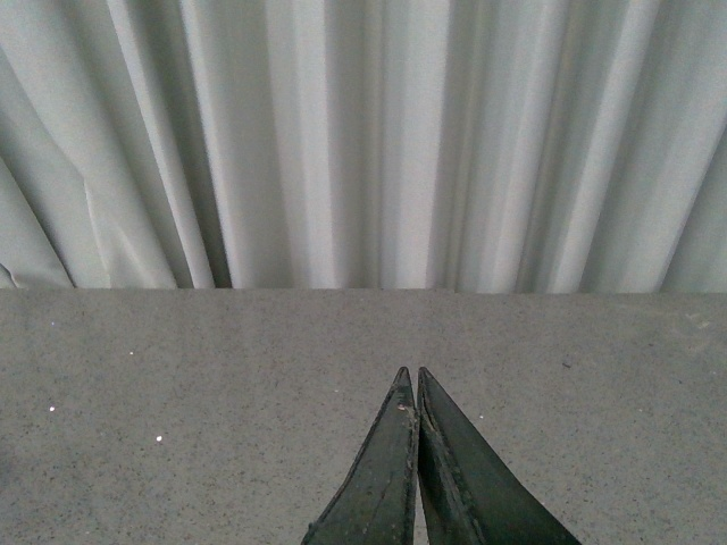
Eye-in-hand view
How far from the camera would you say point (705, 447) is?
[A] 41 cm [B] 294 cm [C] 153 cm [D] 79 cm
[A] 41 cm

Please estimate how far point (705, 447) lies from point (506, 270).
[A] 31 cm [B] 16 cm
[A] 31 cm

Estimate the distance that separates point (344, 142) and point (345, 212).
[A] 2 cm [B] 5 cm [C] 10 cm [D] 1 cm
[C] 10 cm

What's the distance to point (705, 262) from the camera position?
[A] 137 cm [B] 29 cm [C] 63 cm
[C] 63 cm

